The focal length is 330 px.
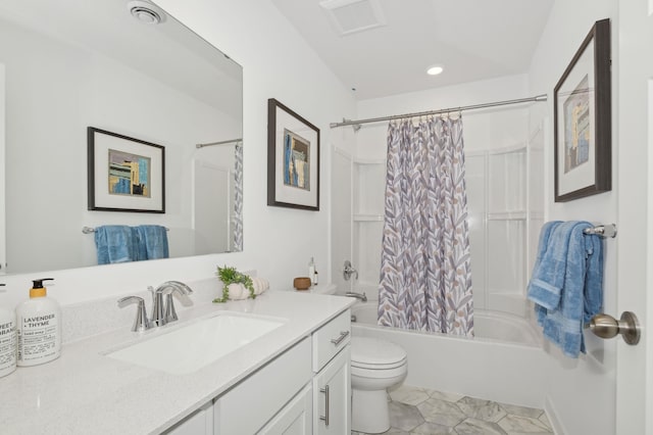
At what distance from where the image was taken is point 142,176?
1149 millimetres

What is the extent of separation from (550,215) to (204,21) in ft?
7.23

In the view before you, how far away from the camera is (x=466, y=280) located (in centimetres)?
238

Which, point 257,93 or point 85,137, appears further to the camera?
point 257,93

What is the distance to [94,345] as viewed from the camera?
0.89 meters

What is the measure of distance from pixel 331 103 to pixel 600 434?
2.53 meters

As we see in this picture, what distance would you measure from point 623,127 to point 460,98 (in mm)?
2584

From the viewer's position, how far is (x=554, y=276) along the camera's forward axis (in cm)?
135

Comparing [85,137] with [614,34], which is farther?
[614,34]

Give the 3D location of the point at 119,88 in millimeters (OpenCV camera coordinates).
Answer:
(-668, -417, 1063)

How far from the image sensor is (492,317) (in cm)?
285

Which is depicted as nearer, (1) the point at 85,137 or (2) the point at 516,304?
(1) the point at 85,137

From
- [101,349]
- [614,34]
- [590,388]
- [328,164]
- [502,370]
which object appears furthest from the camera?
[328,164]

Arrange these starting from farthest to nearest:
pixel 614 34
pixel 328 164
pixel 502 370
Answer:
pixel 328 164, pixel 502 370, pixel 614 34

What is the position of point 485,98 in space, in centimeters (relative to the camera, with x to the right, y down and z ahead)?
(139, -104, 289)

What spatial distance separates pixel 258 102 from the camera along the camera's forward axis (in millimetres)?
1766

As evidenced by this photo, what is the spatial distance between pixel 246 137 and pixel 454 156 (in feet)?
5.18

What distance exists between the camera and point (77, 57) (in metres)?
0.96

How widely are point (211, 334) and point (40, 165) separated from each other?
2.38ft

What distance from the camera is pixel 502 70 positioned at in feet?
8.90

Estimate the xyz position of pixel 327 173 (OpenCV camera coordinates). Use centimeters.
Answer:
(0, -35, 262)

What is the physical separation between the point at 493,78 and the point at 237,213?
101 inches

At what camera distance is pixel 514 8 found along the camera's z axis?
1.92 m
